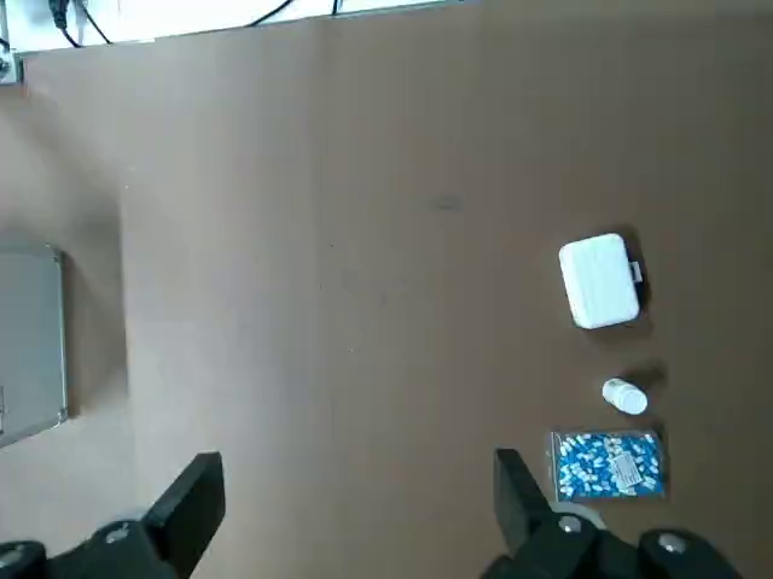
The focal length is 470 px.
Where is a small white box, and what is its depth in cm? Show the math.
Pixel: (597, 270)
Opposite edges: (593, 238), (612, 324)
Apparent span = √((612 − 593)² + (324 − 238)²) = 88 px
True span ≈ 10.6 cm
Depth = focal length × true span / apparent span = 470 × 10.6 / 88 = 56.6 cm
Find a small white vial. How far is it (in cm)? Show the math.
Pixel: (619, 392)
Opposite edges: (605, 383), (644, 409)
Apparent span = √((644 − 605)² + (409 − 383)²) = 47 px
True span ≈ 5.6 cm
Depth = focal length × true span / apparent span = 470 × 5.6 / 47 = 56.0 cm
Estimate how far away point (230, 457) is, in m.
0.637
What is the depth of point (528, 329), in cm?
60.2
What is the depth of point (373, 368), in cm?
61.9
